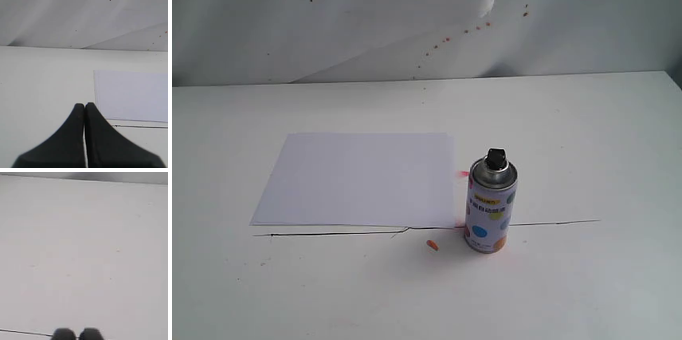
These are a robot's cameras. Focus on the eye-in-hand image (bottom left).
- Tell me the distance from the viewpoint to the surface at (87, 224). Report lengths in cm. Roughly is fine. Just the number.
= 58
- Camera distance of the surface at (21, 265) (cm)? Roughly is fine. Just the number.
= 48
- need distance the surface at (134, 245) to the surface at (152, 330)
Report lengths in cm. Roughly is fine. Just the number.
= 16
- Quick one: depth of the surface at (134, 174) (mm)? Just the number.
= 709
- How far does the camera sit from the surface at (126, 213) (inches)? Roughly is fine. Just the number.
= 24
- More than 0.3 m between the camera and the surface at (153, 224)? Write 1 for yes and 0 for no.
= 1
